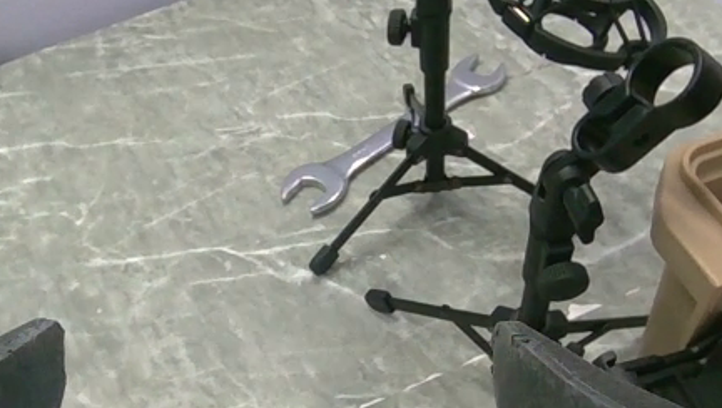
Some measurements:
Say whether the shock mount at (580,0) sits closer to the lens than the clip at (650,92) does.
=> No
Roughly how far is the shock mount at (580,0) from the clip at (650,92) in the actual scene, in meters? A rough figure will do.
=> 0.12
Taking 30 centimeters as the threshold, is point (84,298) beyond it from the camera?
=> Yes
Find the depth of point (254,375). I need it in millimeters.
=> 468
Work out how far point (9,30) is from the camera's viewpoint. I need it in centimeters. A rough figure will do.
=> 76
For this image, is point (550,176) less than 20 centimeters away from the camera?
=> No
